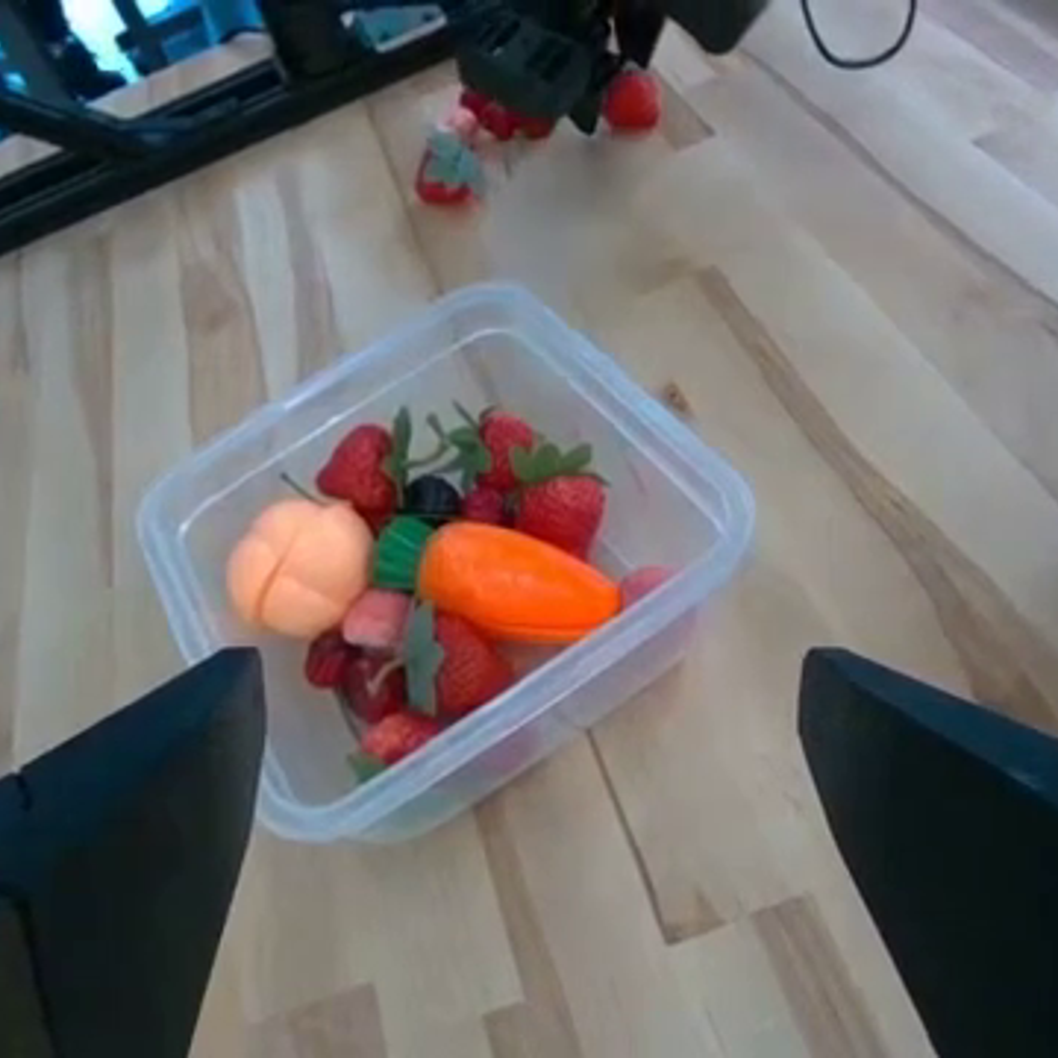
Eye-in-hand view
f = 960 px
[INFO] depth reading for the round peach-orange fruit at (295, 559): 34.2 cm.
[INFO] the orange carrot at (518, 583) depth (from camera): 31.9 cm.
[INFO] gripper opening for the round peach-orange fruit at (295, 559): 5.2 cm.
